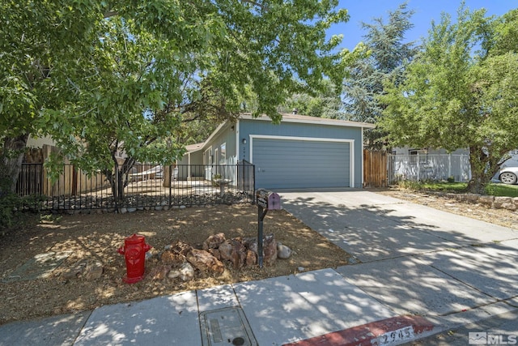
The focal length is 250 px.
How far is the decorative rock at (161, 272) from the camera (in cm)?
320.7
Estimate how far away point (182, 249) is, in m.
3.66
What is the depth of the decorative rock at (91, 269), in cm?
323.6
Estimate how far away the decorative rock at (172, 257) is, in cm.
348.4
